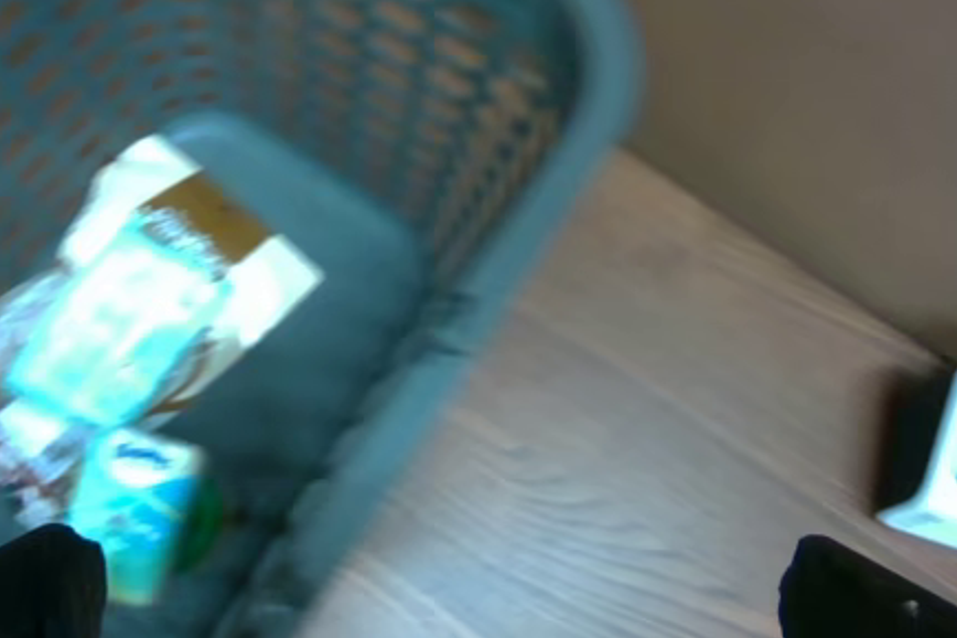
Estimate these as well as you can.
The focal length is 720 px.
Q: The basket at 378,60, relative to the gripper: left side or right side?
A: That's left.
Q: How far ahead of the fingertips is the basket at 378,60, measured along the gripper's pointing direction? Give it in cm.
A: Around 33.0 centimetres to go.
